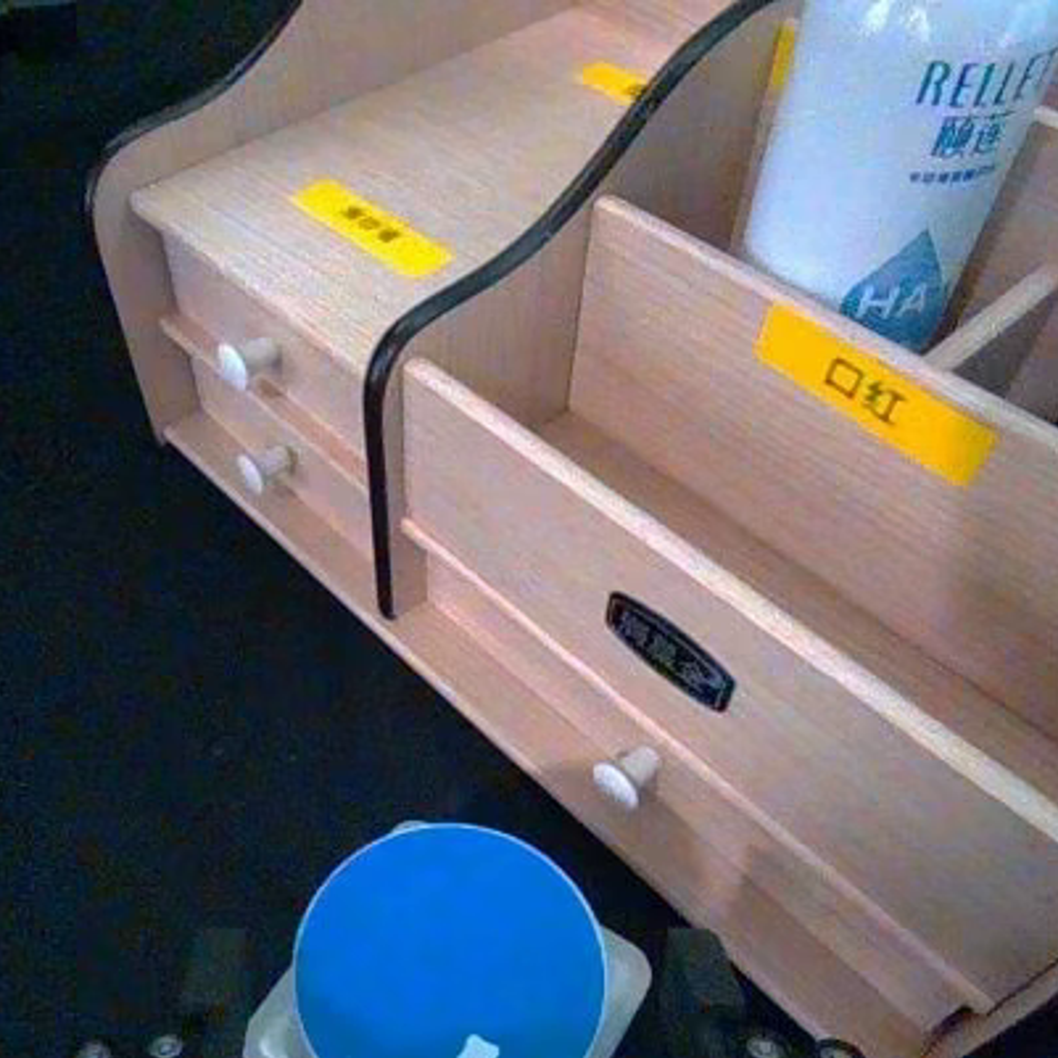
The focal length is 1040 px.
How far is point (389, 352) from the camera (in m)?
0.21
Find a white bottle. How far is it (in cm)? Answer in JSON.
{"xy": [916, 93], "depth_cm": 17.3}
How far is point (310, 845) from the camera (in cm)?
24.9
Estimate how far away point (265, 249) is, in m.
0.26
